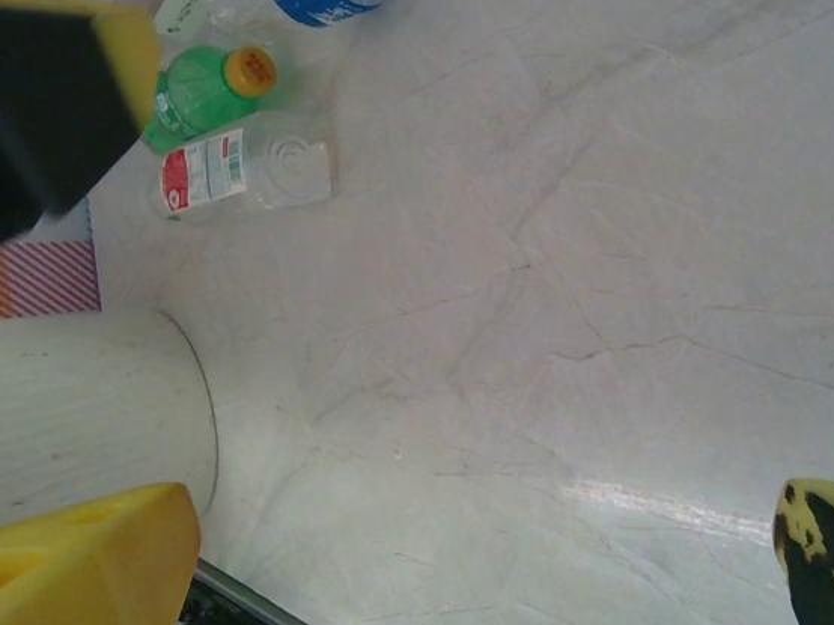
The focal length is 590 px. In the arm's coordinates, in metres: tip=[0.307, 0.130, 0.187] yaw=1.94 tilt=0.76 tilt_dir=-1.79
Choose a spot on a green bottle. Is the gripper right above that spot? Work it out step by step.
Green bottle: at (213, 85)
Going straight down, the gripper lands at: (763, 351)
Offset right in the picture ≈ -0.330 m
Offset up in the picture ≈ 0.153 m
Picture right, in the arm's axes = (cos(yaw), sin(yaw)) = (cos(1.94), sin(1.94)) = (-0.361, 0.933)
Picture up, in the arm's axes = (-sin(yaw), cos(yaw)) = (-0.933, -0.361)
Move = offset right × picture right + offset up × picture up = -0.330 × (-0.361, 0.933) + 0.153 × (-0.933, -0.361) = (-0.024, -0.363) m
New position = tip + move = (0.307, 0.130) + (-0.024, -0.363) = (0.283, -0.233) m
Distance to move = √((-0.024)² + (-0.363)²) = 0.364 m
Lined up (within 0.02 m)? 0.364 ≥ 0.02, so no
